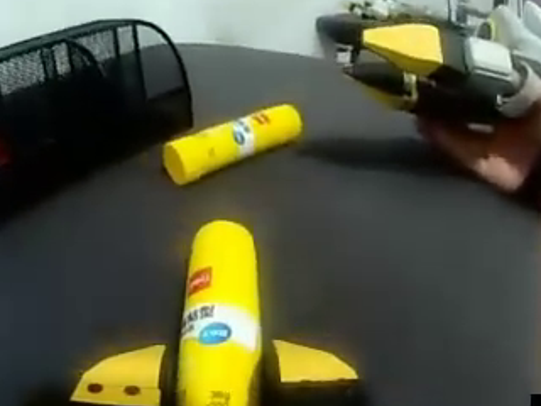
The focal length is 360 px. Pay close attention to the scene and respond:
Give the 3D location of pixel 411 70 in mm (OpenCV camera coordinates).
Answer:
(88, -77, 194)

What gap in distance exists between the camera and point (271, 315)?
155 millimetres

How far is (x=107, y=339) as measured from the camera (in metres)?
0.14

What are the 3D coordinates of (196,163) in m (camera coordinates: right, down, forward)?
(-0.048, -0.026, 0.231)

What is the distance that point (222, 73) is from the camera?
473 mm

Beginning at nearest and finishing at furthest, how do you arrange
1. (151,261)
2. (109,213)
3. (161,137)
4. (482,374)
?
(482,374), (151,261), (109,213), (161,137)

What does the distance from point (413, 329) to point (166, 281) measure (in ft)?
0.40

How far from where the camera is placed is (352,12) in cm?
123.3

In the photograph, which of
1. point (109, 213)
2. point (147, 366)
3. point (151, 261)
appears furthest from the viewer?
point (109, 213)

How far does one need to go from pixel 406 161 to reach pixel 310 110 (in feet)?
0.41

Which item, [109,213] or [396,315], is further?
[109,213]

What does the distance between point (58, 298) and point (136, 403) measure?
0.344ft

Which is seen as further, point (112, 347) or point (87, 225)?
point (87, 225)

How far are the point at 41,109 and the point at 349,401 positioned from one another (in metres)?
0.30

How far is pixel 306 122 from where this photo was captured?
332mm

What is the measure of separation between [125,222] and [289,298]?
109 mm

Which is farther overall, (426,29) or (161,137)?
(161,137)

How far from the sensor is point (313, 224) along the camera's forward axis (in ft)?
0.69

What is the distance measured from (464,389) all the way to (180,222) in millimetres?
176

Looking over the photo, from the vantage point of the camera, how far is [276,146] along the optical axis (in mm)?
290

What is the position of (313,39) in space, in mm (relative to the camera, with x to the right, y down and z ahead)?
(170, -571, 1173)

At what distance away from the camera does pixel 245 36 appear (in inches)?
36.06

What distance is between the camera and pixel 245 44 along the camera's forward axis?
3.043 ft
